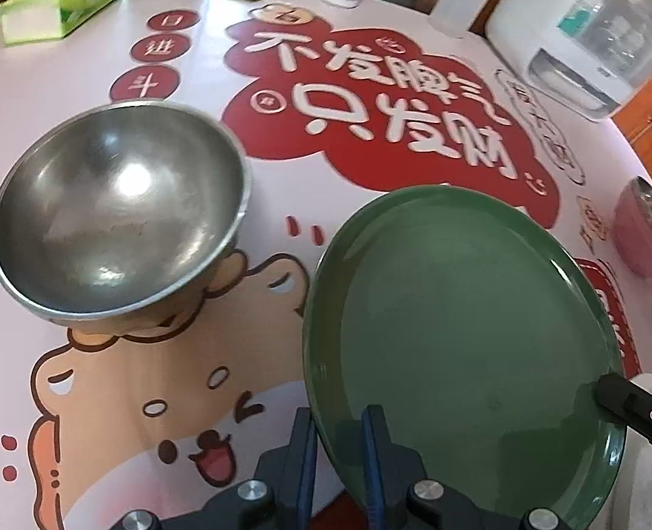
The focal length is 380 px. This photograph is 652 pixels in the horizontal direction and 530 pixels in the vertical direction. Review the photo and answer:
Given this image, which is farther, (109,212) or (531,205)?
(531,205)

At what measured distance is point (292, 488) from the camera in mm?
74

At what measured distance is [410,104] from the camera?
31.3 centimetres

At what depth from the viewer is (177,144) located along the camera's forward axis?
155 millimetres

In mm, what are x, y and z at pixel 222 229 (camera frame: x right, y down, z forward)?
(-40, -15, 142)

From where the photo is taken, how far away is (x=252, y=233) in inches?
7.80

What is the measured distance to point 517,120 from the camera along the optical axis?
1.245ft

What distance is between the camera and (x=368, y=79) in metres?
0.317

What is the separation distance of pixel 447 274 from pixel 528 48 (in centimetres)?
47.6

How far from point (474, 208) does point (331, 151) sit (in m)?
0.110

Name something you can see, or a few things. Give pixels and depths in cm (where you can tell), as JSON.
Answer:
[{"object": "green plate", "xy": [463, 339], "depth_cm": 15.3}, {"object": "white appliance", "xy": [579, 23]}, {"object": "steel bowl", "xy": [118, 210], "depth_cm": 15.2}]

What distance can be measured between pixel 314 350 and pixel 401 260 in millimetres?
58

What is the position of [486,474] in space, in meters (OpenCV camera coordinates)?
(0.067, 0.084, 0.125)

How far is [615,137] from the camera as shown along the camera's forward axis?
1.808ft

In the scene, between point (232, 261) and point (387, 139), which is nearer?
point (232, 261)

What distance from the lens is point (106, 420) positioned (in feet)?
0.431

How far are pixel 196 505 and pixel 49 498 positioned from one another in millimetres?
70

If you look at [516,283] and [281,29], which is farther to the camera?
[281,29]
